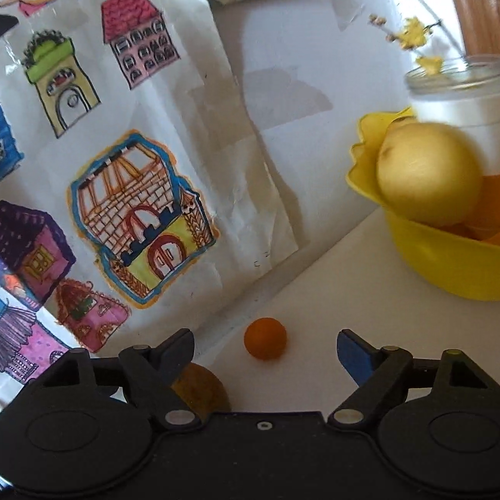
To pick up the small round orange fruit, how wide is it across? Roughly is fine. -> 3 cm.
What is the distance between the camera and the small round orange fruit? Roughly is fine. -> 21 cm.
